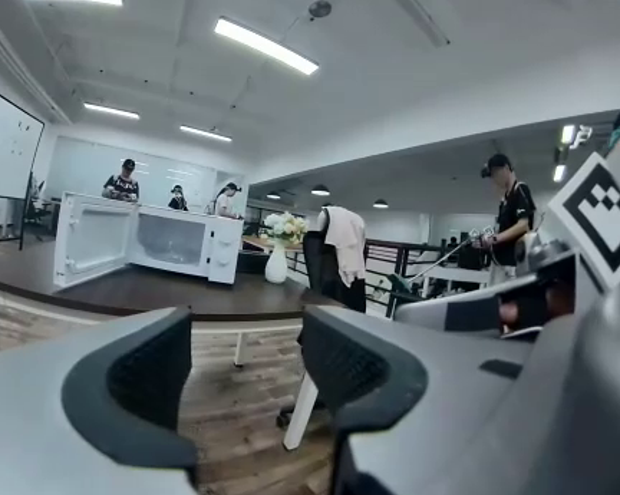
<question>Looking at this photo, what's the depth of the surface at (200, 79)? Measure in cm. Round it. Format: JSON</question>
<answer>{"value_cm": 319}</answer>
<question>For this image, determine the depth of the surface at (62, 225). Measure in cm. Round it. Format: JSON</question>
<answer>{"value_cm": 31}</answer>
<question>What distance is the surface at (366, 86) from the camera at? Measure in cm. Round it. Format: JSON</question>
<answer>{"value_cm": 289}</answer>
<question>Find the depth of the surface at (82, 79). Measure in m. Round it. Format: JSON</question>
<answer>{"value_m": 2.11}</answer>
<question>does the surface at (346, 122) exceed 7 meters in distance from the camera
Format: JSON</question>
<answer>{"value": false}</answer>
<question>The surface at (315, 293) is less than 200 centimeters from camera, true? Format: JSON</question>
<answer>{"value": true}</answer>
